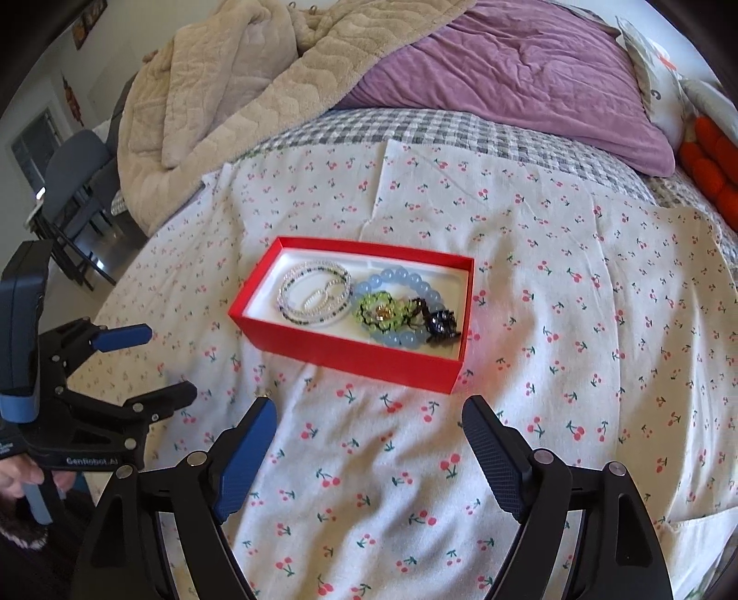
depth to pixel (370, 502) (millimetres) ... 170
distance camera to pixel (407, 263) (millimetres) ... 228
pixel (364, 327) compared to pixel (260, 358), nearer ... pixel (364, 327)
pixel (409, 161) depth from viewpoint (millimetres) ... 323
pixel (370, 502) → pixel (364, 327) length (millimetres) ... 124
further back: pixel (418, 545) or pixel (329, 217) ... pixel (329, 217)
